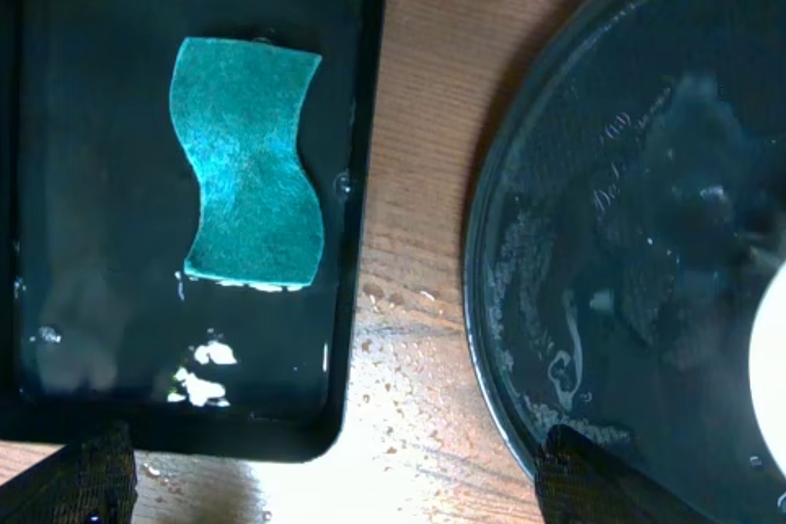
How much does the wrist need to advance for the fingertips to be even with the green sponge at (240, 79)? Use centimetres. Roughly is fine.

About 19 centimetres.

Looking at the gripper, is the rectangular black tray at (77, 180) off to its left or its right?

Left, as far as I can tell.

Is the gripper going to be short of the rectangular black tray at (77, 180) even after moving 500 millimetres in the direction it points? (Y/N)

N

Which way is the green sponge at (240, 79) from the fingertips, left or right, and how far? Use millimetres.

Best guess: 44 millimetres left.

